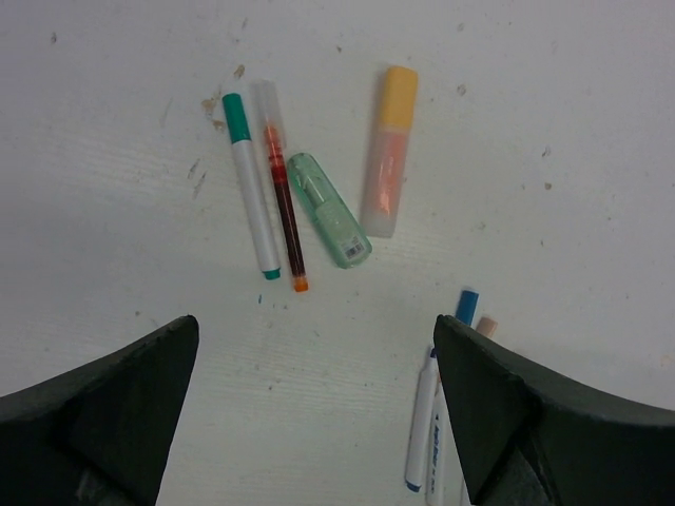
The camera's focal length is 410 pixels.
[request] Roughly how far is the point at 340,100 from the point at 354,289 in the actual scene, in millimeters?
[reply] 134 millimeters
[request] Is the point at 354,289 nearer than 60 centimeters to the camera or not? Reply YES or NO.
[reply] YES
